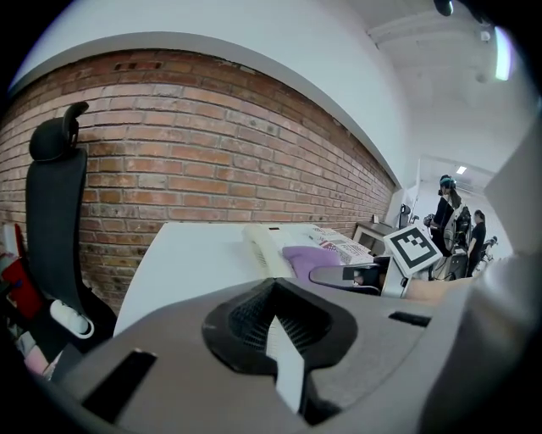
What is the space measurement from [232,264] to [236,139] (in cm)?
46.7

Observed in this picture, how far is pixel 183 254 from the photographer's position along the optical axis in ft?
0.946

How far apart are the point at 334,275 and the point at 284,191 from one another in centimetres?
53.6

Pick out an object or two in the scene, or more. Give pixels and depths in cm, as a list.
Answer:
- phone (267, 247): 27.8 cm
- cloth (315, 257): 21.7 cm

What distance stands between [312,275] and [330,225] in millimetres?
874

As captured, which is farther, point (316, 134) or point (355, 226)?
point (355, 226)

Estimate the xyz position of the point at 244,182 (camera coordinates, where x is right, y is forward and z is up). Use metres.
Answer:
(-0.124, 0.542, 0.147)

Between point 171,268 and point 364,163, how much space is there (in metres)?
1.444

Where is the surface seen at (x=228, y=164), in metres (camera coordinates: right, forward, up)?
(-0.181, 0.484, 0.213)

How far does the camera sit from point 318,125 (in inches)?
24.66

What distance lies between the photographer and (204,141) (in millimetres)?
412

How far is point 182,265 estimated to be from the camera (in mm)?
252

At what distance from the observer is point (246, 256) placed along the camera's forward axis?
355 millimetres

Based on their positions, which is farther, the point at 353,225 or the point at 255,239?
the point at 353,225

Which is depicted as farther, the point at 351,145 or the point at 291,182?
the point at 351,145

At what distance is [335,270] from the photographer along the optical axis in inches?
6.74

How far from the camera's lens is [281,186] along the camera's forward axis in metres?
0.639

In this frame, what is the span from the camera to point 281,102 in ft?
1.606
